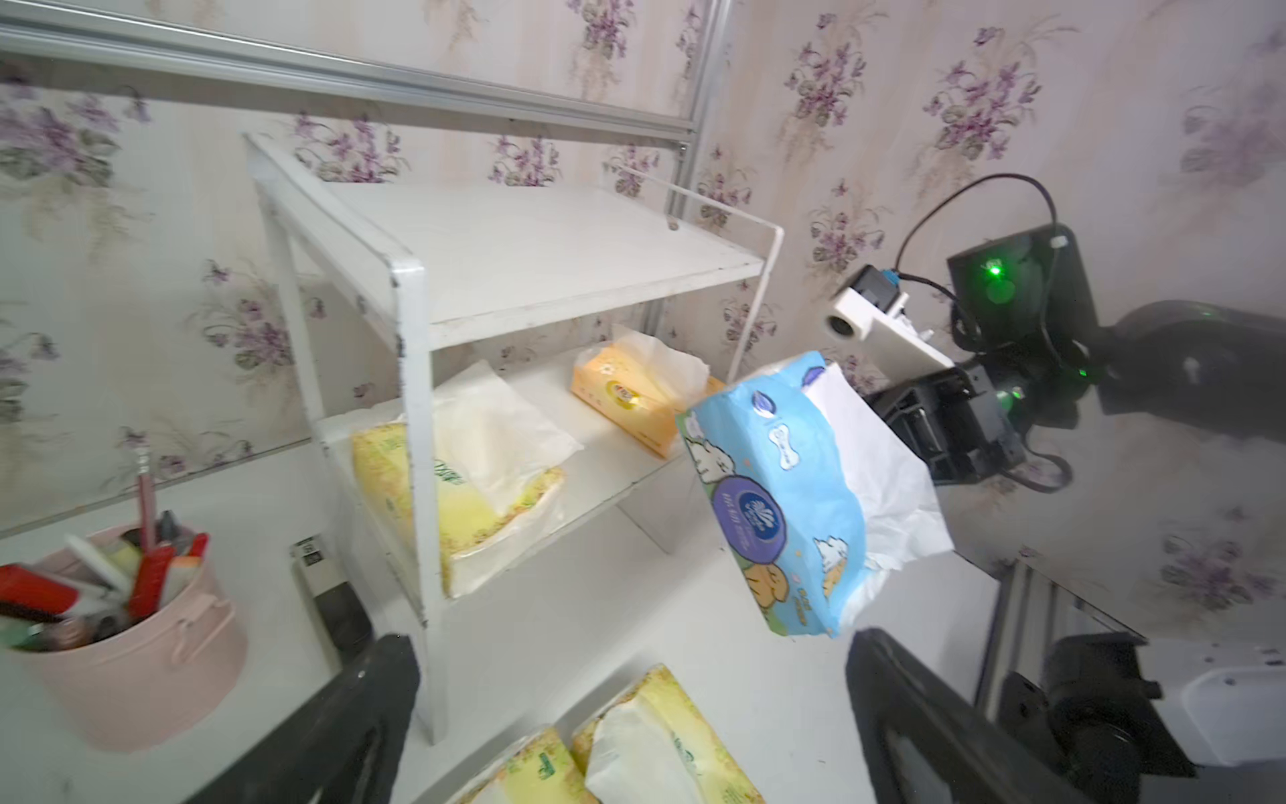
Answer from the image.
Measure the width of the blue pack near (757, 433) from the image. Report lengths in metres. ~0.072 metres.
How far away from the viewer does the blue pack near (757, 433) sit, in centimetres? ~23.9 centimetres.
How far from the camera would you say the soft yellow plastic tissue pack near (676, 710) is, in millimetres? ~352 millimetres.
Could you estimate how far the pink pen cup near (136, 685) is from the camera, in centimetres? ~28.6 centimetres.
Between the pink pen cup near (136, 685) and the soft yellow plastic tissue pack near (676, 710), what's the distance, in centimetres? ~36.0 centimetres.
